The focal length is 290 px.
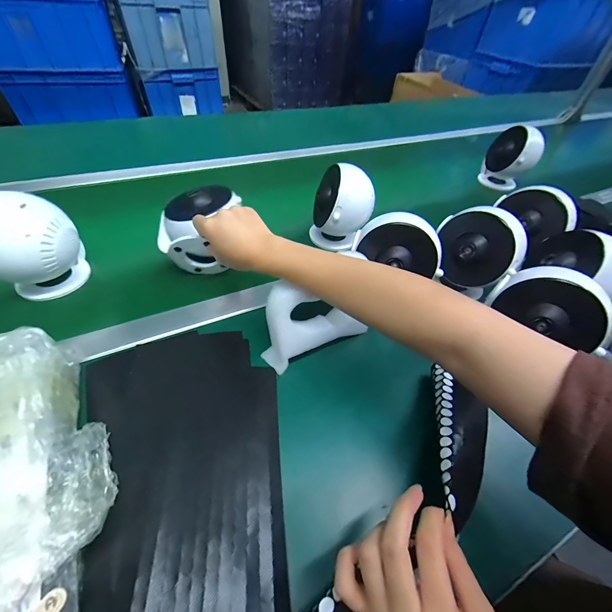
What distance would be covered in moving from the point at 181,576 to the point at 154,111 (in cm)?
201.7

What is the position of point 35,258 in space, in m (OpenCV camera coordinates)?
(-0.313, -0.055, 0.334)

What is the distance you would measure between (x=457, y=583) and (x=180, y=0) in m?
2.036

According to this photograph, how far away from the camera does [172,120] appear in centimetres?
91.7

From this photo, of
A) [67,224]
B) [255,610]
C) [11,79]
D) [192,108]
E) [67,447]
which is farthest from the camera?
[192,108]

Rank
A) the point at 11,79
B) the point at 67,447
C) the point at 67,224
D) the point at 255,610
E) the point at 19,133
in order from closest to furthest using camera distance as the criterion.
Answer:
the point at 255,610 < the point at 67,447 < the point at 67,224 < the point at 19,133 < the point at 11,79

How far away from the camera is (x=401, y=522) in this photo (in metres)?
0.175

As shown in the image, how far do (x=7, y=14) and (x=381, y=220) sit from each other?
6.208 ft

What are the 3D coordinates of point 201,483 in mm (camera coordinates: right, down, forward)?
(-91, 153, 250)

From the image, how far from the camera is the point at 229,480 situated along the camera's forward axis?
0.253 meters

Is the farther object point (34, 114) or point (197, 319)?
point (34, 114)

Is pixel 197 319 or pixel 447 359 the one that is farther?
pixel 197 319

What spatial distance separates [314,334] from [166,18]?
6.004ft

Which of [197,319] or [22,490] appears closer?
[22,490]

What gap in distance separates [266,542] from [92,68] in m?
1.957

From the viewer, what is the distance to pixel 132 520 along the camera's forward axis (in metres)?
0.230

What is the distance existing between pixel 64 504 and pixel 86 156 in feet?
3.548

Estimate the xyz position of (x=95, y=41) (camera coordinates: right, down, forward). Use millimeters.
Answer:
(-974, -1220, 1333)

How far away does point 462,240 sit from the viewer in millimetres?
375

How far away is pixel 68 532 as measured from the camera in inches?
7.22

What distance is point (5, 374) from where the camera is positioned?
24.7 centimetres

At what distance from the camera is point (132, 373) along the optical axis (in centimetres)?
31.5

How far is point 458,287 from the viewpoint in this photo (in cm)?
40.7
